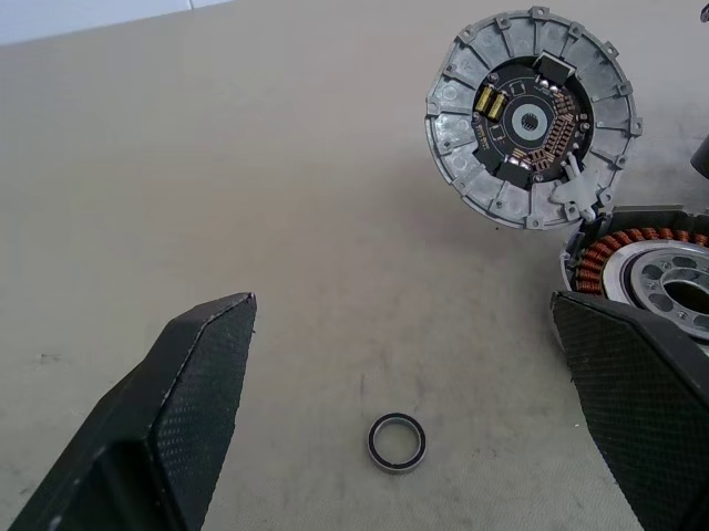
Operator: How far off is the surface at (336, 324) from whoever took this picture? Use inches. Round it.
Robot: 7 in
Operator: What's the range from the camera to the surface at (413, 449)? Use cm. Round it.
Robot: 14 cm
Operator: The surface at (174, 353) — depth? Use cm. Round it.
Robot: 7 cm
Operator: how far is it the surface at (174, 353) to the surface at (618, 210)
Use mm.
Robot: 175 mm
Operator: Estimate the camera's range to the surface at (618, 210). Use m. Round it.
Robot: 0.17 m
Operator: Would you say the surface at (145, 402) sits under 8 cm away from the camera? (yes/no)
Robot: yes
